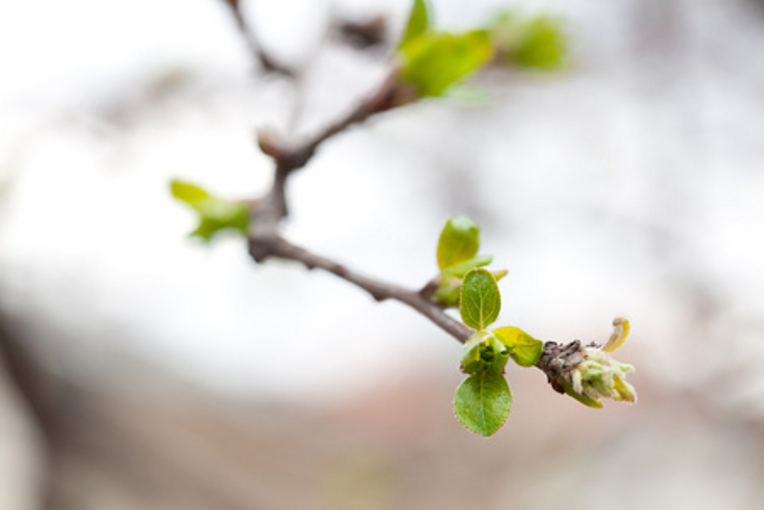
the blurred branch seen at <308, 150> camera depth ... 29 centimeters.
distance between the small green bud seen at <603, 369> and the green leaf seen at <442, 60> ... 12 centimeters.
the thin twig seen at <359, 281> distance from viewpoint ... 24 centimeters.
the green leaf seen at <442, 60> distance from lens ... 29 centimeters.
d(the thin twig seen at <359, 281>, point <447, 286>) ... 2 centimeters.
